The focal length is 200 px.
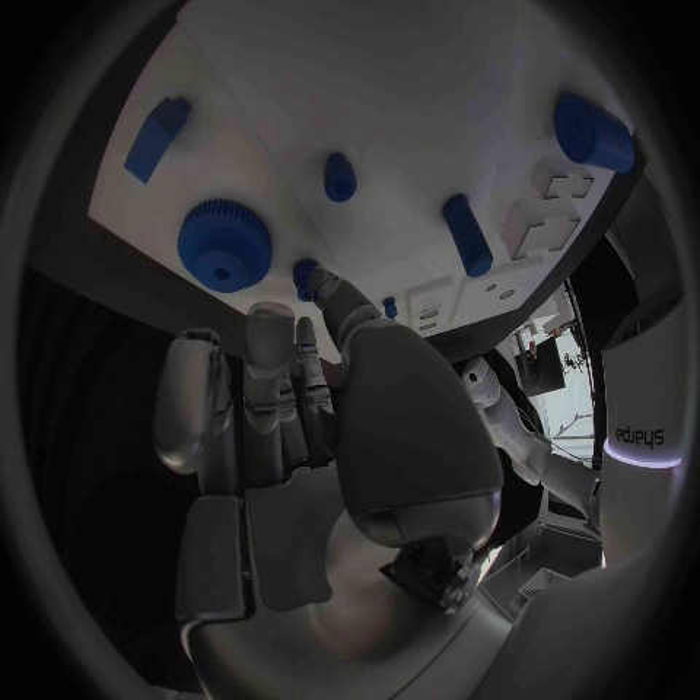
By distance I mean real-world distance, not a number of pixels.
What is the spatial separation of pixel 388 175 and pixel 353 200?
0.067ft

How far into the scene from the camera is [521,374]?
1.28 meters

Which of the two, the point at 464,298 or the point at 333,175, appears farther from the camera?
the point at 464,298

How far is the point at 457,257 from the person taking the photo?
0.16 m

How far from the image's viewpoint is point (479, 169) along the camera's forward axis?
0.07 meters

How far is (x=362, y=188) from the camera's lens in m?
0.08

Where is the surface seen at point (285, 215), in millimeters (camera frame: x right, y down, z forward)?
(-36, -65, 104)

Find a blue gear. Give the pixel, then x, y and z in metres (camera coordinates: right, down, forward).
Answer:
(222,245), at (-0.067, -0.046, 0.090)

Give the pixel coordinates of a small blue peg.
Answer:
[304,276]

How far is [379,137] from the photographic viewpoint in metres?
0.06

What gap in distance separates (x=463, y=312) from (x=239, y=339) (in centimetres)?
31.9

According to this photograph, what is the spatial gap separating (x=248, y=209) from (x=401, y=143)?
0.08 meters

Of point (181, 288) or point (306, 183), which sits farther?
point (181, 288)

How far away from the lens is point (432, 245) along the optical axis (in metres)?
0.12

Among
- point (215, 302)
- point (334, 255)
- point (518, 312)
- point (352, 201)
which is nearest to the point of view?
point (352, 201)

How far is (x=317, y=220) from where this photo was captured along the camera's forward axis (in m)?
0.10

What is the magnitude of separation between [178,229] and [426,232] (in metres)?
0.16

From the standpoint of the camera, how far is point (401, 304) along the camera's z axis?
0.22 metres

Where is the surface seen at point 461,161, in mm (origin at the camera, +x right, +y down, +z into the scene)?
(58, -75, 70)
